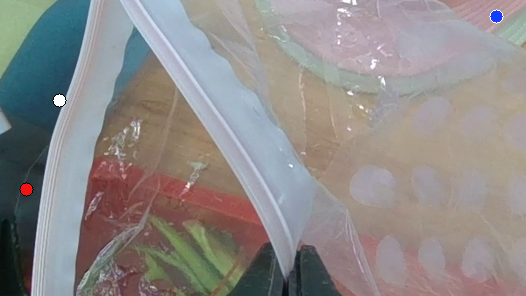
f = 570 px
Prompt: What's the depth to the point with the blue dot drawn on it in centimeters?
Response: 44 cm

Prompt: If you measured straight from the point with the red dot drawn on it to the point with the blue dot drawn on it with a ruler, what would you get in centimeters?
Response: 37 cm

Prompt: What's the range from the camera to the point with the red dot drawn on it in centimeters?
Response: 39 cm

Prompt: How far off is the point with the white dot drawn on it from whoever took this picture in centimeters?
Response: 39 cm

